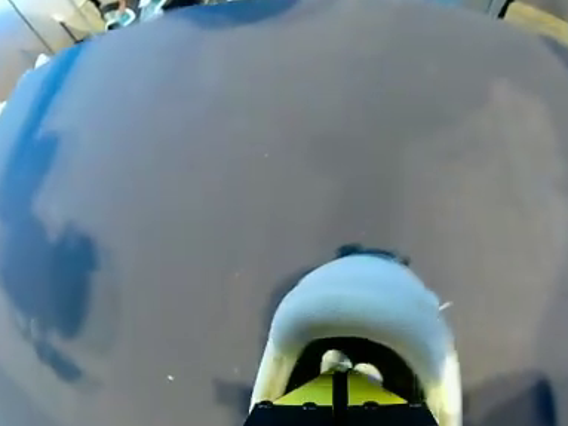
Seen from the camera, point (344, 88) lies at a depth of 23.4 centimetres.
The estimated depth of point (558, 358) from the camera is 12.6 centimetres.
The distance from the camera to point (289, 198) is 20.8 centimetres.
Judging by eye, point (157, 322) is 19.8 centimetres from the camera.
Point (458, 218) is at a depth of 17.7 centimetres.
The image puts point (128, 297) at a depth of 21.1 centimetres.
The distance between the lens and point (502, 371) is 13.6 centimetres.
